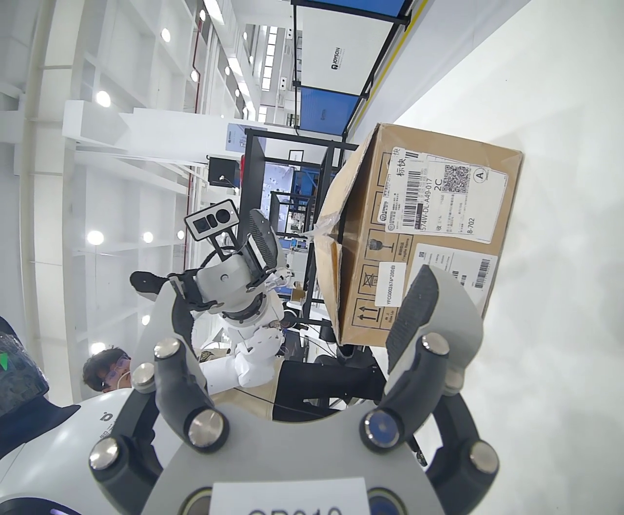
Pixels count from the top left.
What's the camera depth reading for the box at pixel (439,214)? Measure in mm. No need to be exact.
Approximately 246 millimetres
At what distance from the camera does the point at (163,372) appear? Measure in mm. No need to be exact.
Approximately 70 millimetres
If I'm looking through this camera, how far away is the point at (87,487)? Measure in mm. No need to be exact.
Approximately 291 millimetres
Please report how much more distance separates the camera from the point at (293,381) than from the point at (216,234). Measure in mm. No need to be exact.
Approximately 687 millimetres
What's the range from the camera to the point at (95,152)? Measure in mm. No need to be exact.
Approximately 3526 millimetres
What distance separates the point at (220,136) from the camera? Measure in mm. No need to be exact.
Approximately 3333 millimetres
How far is it from the box at pixel (439,214) over to the point at (163,372)? Measure in mm. No need to be exact.
Approximately 266 millimetres
Are the camera and the point at (183,395) less than 200 millimetres apart? Reply YES or NO.
YES
